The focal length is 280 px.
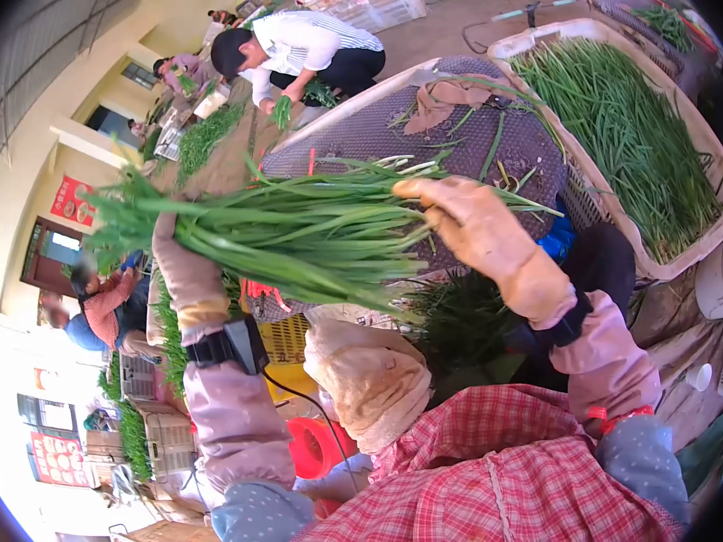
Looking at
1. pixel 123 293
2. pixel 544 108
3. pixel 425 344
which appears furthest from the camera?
pixel 123 293

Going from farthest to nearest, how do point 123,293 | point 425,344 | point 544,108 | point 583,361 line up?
1. point 123,293
2. point 425,344
3. point 544,108
4. point 583,361

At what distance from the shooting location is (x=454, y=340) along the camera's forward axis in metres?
0.699

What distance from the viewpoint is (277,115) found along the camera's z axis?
852 millimetres

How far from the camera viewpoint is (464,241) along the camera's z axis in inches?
9.87

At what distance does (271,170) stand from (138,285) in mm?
1563

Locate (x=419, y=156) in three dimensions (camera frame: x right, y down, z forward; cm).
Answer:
(11.2, -21.9, 49.6)

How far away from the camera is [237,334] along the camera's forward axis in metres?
0.272

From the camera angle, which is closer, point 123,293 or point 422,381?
point 422,381

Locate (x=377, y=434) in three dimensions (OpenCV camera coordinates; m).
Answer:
(0.027, 0.265, 0.395)

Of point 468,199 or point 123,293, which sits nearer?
point 468,199

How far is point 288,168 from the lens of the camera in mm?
698

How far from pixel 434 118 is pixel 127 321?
82.21 inches

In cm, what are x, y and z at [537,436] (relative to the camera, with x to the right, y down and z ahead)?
(21.6, 20.3, 24.3)

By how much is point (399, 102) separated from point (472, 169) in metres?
0.264

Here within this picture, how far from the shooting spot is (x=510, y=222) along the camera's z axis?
233 millimetres

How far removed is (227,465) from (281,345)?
0.577 meters

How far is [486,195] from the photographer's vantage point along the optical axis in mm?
241

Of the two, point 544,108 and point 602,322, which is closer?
point 602,322

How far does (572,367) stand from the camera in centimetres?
19.6

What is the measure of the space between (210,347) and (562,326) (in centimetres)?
36.2

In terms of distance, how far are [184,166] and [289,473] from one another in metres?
2.790

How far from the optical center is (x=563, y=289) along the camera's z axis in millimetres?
207
